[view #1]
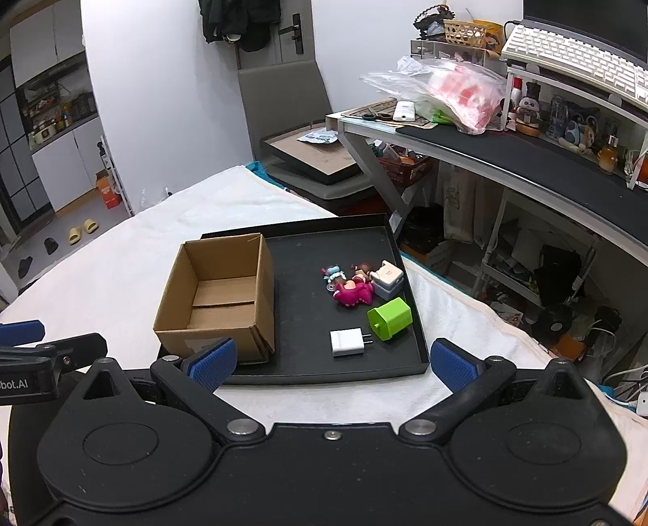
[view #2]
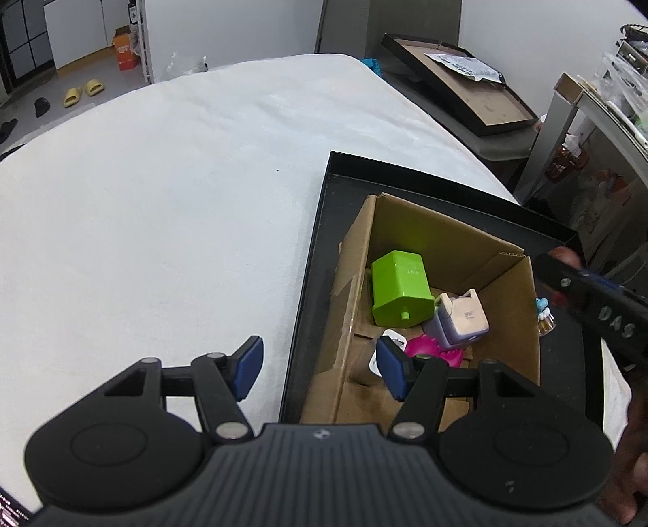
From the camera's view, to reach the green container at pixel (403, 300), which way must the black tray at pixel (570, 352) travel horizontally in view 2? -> Left.
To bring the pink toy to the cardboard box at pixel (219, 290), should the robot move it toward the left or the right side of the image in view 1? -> Left.
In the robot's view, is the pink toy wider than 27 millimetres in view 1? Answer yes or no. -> Yes.
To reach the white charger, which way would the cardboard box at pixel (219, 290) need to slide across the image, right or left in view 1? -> Right.
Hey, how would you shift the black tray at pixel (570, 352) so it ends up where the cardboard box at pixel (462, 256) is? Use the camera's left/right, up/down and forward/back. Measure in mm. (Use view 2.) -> Left by 209 millimetres, up by 120 millimetres, back by 45 millimetres.
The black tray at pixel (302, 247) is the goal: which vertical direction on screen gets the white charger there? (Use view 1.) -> Up.
